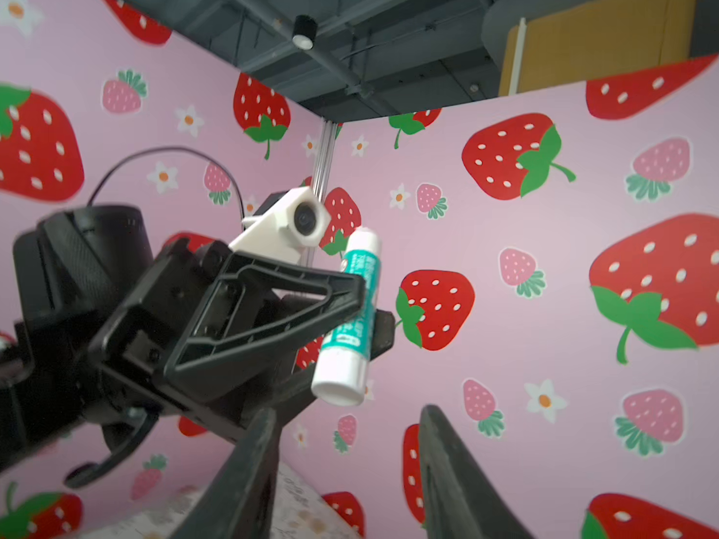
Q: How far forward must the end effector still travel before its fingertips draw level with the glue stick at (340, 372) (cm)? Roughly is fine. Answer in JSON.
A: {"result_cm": 2}
